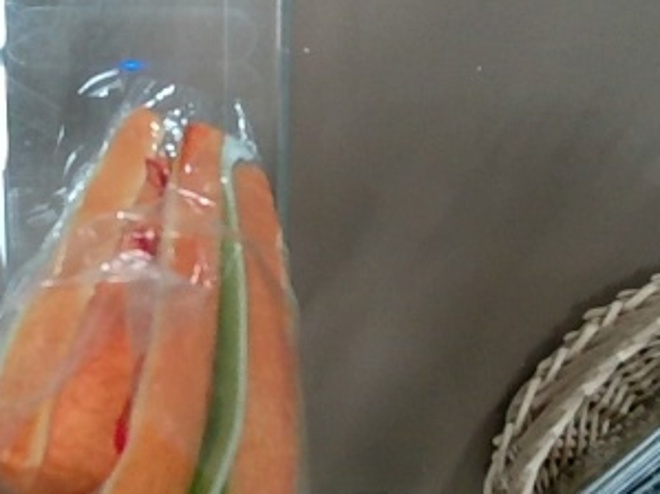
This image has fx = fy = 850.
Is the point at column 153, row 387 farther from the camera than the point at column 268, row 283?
No.
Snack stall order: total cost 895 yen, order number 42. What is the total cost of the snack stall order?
895 yen
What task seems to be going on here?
Handling a plastic-wrapped, sandwich-like item
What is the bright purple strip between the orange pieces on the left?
There's no purple strip; it's green.
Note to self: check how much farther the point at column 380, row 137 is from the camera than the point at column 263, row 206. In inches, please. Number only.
7.2
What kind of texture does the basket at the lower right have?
A woven wicker texture
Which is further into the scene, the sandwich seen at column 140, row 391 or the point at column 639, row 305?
point at column 639, row 305
